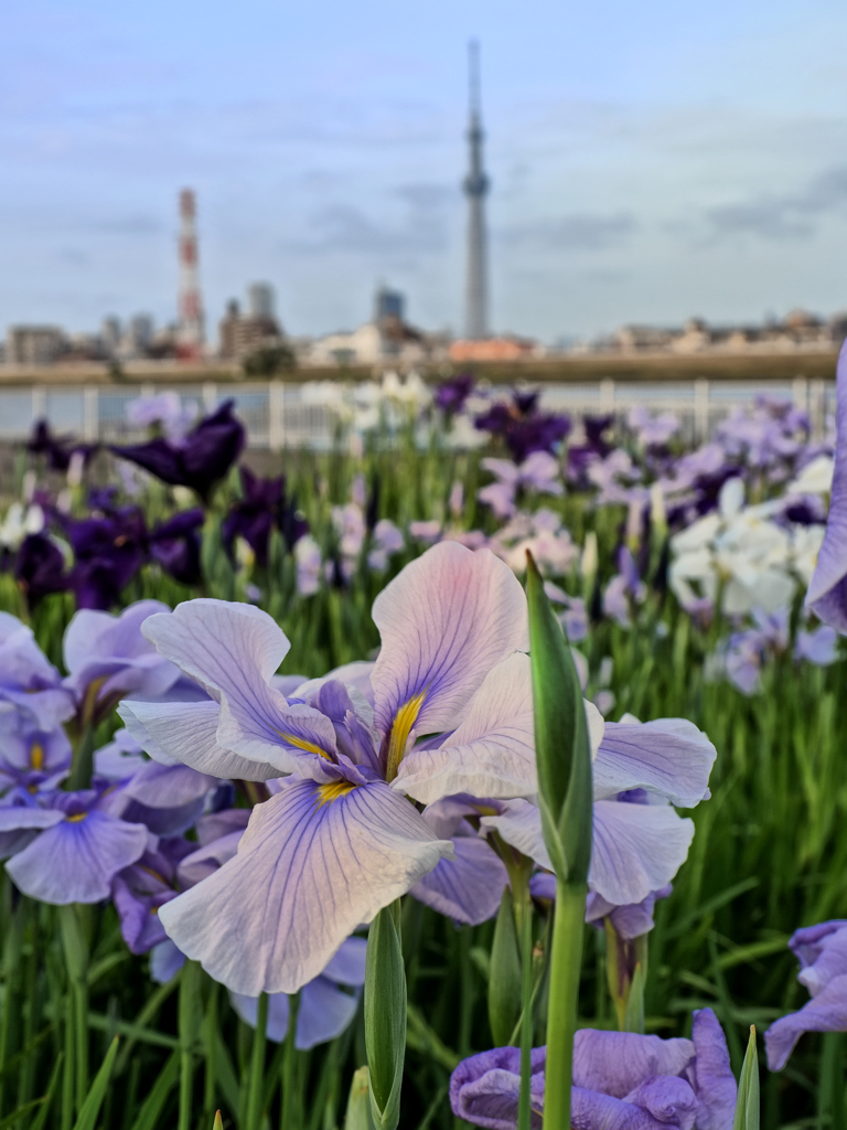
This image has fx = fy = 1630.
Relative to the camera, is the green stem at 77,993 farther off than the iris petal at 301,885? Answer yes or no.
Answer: Yes
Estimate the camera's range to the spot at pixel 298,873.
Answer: Approx. 43.0 centimetres
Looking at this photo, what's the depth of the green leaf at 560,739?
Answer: Approx. 37.7 centimetres
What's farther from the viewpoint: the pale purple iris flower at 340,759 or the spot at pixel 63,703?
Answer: The spot at pixel 63,703
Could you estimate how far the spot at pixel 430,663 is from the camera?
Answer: Approx. 49.0 centimetres
